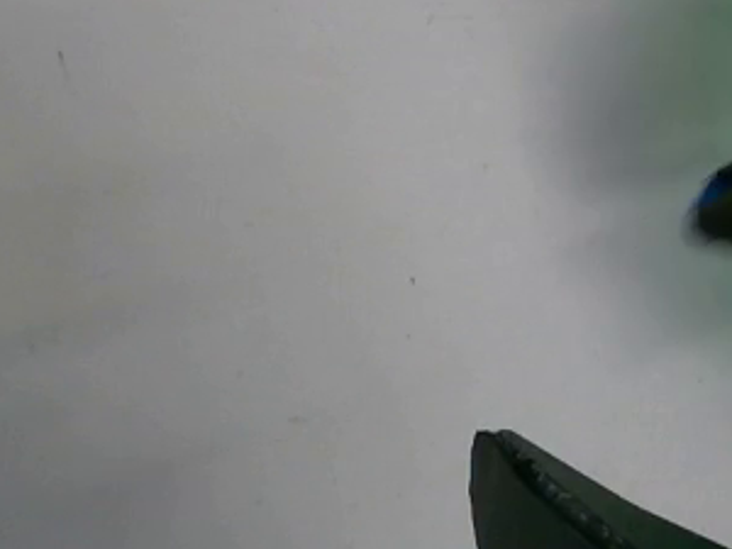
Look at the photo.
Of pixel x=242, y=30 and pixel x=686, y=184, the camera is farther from pixel x=686, y=184.
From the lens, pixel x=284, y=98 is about thirty-seven centimetres away.
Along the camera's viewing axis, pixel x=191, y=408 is thirty-four centimetres out.
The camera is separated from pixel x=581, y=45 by forty-six centimetres.
